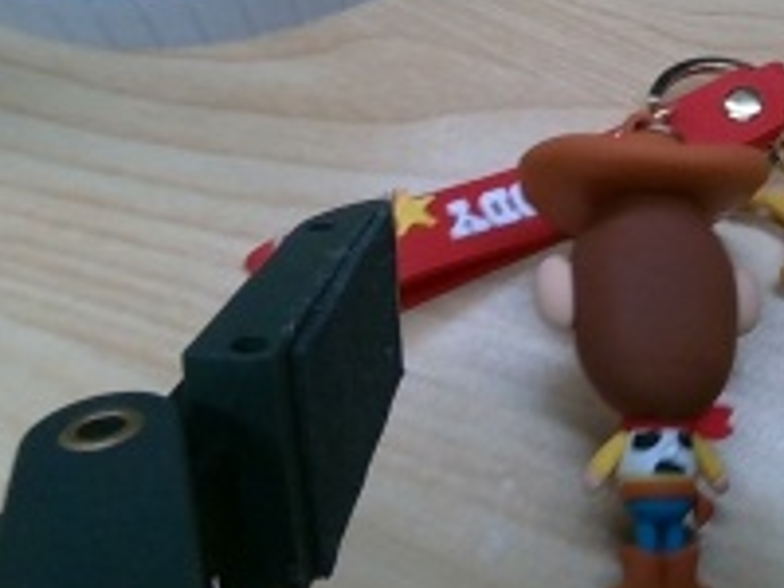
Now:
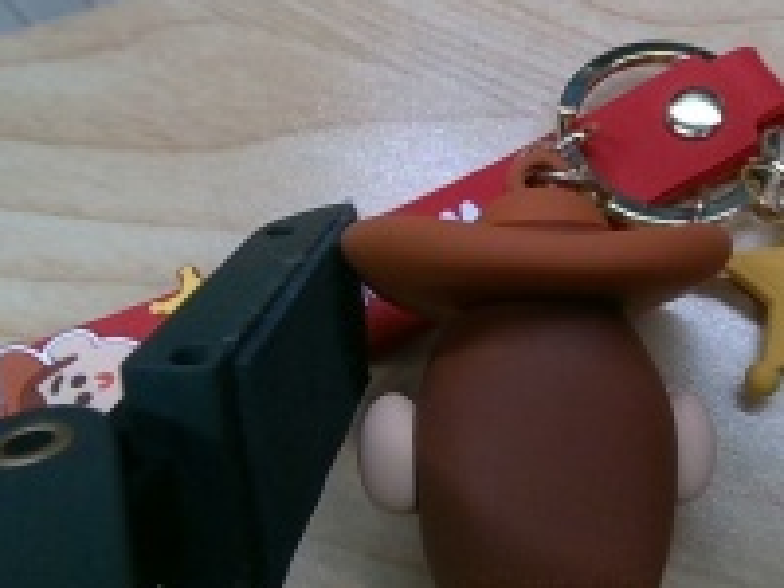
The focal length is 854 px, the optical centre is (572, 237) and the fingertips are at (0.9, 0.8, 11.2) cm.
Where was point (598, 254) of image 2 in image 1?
[691, 156]
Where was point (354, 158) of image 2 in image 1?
[499, 130]
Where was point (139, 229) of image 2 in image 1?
[347, 173]
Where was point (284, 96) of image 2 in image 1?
[445, 87]
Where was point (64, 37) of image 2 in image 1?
[282, 44]
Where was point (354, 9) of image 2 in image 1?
[494, 32]
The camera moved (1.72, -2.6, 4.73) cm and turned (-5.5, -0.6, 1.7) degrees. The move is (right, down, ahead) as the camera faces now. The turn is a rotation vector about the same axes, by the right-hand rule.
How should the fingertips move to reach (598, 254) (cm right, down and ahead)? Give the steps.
In image 1: (691, 156)
Lens distortion: small
Without the rotation = (691, 156) rotated by (5.5, 0.6, -1.7) degrees = (698, 68)
Parallax in y = 68 − 254 = -186 px
Pixels from centre = 68 − 237 = -169 px
Depth = (focal length × move down − pixels from centre × move ahead) ÷ parallax = (854 × (-2.6) − (-169) × 4.73) ÷ (-186) = (-2220.4 − (-799.37)) ÷ (-186) = -1421.03 ÷ (-186) = 7.6 cm
Right of the camera = (x − centre x) × depth ÷ focal length = (598 − 572) × 7.6 ÷ 854 = 0.2 cm
Down from the camera = (y − centre y) × depth ÷ focal length = (254 − 237) × 7.6 ÷ 854 = 0.2 cm
Offset = (right, down, depth) − fingertips = (0.2, 0.2, 7.6) − (0.9, 0.8, 11.2) = (-0.7, -0.6, -3.6) cm
Would the fingertips close on that exact spot? maybe
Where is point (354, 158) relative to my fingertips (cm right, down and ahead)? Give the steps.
In image 1: (499, 130)
Lens distortion: small
Without the rotation = (499, 130) rotated by (5.5, 0.6, -1.7) degrees = (502, 48)
Parallax in x = 502 − 354 = 148 px
Pixels from centre = 502 − 572 = -70 px
Depth = (focal length × move right − pixels from centre × move ahead) ÷ parallax = (854 × 1.72 − (-70) × 4.73) ÷ 148 = (1468.88 − (-331.1)) ÷ 148 = 1799.98 ÷ 148 = 12.2 cm
Right of the camera = (x − centre x) × depth ÷ focal length = (354 − 572) × 12.2 ÷ 854 = -3.1 cm
Down from the camera = (y − centre y) × depth ÷ focal length = (158 − 237) × 12.2 ÷ 854 = -1.1 cm
Offset = (right, down, depth) − fingertips = (-3.1, -1.1, 12.2) − (0.9, 0.8, 11.2) = (-4.0, -1.9, 1.0) cm
Would the fingertips close on that exact spot? no
